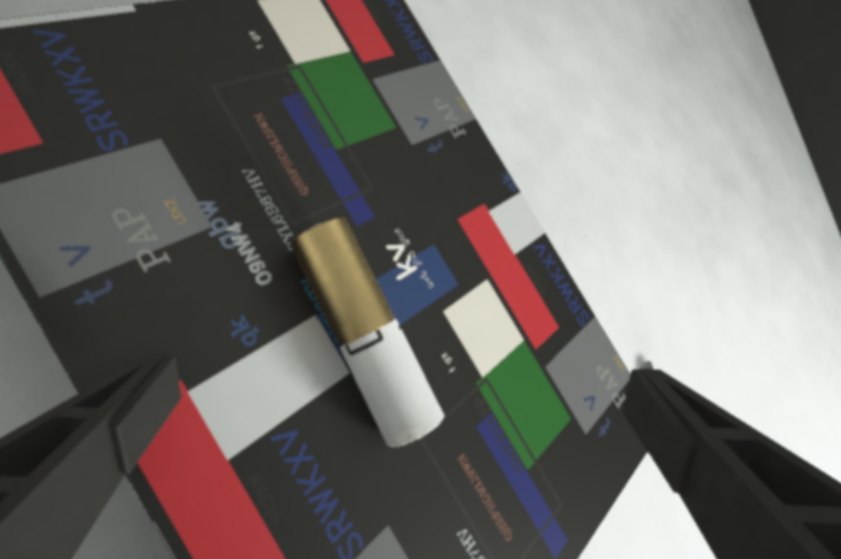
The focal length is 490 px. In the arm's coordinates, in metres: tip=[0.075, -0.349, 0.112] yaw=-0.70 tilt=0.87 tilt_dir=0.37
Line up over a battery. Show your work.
Battery: pixel (367, 332)
Where the gripper would land if it went straight down: (333, 395)
Error right in the image ≈ 0.001 m
Error up in the image ≈ 0.015 m
Image right, in the arm's axes = (cos(yaw), sin(yaw)) = (cos(-0.70), sin(-0.70)) = (0.765, -0.644)
Image up, in the arm's axes = (-sin(yaw), cos(yaw)) = (0.644, 0.765)
Move = error right · image right + error up · image up = 0.001 · (0.765, -0.644) + 0.015 · (0.644, 0.765) = (0.010, 0.011) m
Goal = tip + move = (0.075, -0.349) + (0.010, 0.011) = (0.085, -0.338) m
Distance to move = √(0.010² + 0.011²) = 0.015 m
Already lined up (within 0.02 m)? 0.015 < 0.02, so yes
